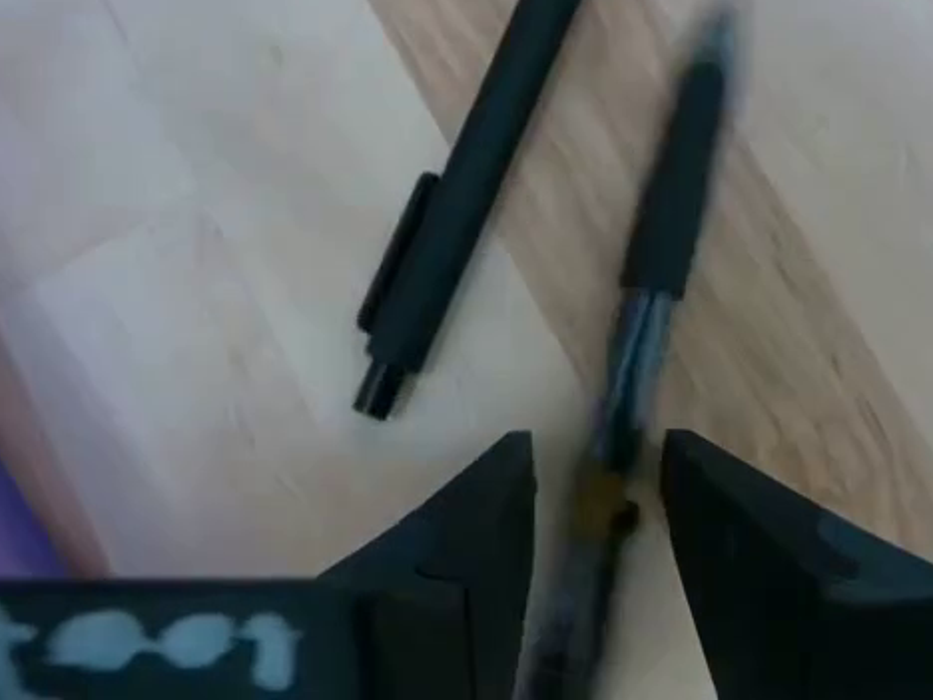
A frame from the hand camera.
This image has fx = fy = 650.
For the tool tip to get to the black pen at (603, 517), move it 0.1 cm to the left, 0.8 cm down and 0.4 cm back.
